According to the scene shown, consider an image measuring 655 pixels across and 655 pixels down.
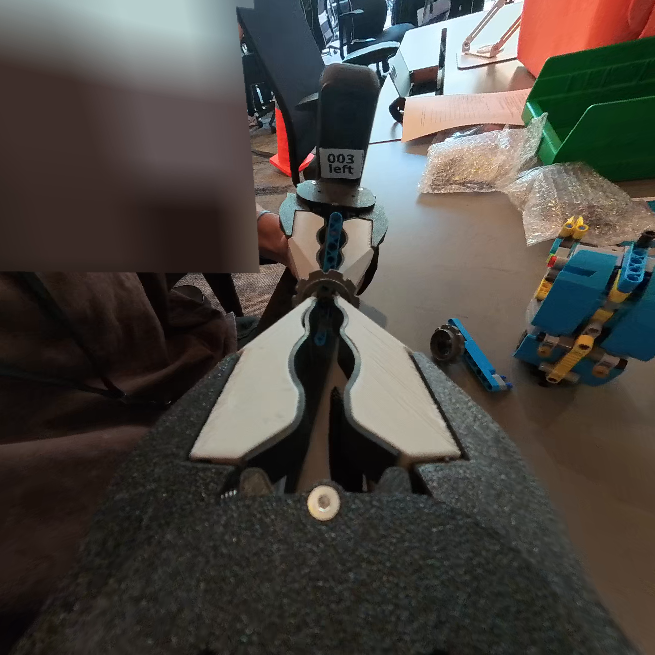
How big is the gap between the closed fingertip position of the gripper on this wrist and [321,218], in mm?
103

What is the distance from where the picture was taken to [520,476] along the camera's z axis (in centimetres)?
5.9

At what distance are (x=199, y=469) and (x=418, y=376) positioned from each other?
0.06m

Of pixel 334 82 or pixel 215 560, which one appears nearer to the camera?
pixel 215 560

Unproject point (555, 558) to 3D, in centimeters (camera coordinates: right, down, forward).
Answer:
(3.9, 4.0, 4.8)

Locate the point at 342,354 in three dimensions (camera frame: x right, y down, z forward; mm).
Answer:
(6, 11, 106)

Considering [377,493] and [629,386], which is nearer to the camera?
[377,493]

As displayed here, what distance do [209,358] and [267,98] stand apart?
157.47 inches

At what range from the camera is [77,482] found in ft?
0.74

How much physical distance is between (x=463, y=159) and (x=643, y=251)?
35.6 centimetres

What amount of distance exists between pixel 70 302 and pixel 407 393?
0.31m

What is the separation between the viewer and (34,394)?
0.22 m

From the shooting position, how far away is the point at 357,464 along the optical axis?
2.97 inches

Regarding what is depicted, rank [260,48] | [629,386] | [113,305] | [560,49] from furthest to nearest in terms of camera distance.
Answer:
[260,48], [560,49], [113,305], [629,386]

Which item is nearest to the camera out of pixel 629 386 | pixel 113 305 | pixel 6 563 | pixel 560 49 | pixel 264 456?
pixel 264 456

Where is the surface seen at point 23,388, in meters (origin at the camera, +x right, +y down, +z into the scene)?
(-0.237, 0.048, 0.214)

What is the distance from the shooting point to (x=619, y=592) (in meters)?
0.17

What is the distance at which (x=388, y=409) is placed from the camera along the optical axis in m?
0.07

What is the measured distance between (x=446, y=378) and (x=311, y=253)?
135 mm

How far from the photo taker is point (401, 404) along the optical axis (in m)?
0.08

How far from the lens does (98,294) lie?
0.27 meters

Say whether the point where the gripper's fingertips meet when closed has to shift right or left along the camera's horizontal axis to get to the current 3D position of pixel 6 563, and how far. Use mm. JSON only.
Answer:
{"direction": "left", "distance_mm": 220}

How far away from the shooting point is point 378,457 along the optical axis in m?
0.07

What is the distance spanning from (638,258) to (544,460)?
15.3cm

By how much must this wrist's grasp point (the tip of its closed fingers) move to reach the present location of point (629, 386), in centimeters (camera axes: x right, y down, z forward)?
(25.3, 6.4, 7.8)

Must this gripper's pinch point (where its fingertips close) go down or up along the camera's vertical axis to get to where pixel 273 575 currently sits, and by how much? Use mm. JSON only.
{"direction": "down", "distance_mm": 54}
